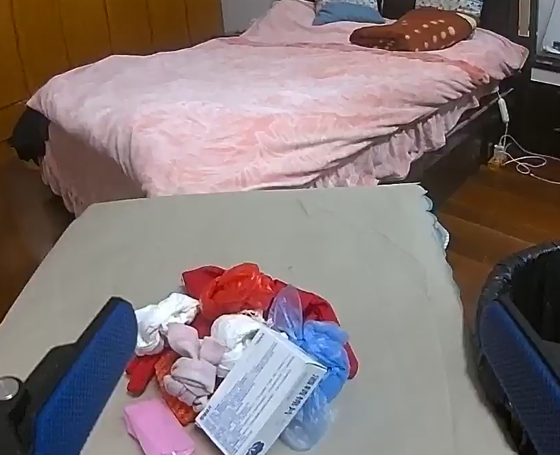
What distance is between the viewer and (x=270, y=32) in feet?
7.95

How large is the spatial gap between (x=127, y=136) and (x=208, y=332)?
69.1 cm

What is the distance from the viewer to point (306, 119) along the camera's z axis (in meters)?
0.98

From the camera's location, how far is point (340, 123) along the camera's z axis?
1.01 meters

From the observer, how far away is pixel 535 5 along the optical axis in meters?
1.67

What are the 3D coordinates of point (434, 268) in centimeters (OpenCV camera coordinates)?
(18.5, 5.1, 48.1)

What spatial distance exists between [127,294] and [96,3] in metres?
3.13

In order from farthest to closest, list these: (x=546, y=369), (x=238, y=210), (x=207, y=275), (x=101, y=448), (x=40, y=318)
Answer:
1. (x=238, y=210)
2. (x=40, y=318)
3. (x=207, y=275)
4. (x=101, y=448)
5. (x=546, y=369)

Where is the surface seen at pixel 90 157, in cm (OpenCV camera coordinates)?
(-57.5, -20.0, 116.0)

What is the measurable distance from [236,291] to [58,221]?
70.42 inches

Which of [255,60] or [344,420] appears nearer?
[344,420]

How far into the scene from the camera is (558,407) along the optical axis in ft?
0.21

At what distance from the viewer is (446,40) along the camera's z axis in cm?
165.3

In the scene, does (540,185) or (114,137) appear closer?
(114,137)

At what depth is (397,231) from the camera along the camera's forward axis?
551 millimetres

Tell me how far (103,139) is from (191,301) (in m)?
0.75

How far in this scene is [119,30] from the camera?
2.96m

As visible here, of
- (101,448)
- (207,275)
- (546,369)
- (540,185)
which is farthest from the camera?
(540,185)

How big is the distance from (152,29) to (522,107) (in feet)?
9.56

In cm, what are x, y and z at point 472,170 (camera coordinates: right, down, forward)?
(82.6, -23.4, 165.8)

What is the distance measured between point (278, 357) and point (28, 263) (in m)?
1.62

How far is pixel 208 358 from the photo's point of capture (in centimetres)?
31.9

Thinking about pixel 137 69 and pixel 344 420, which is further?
pixel 137 69
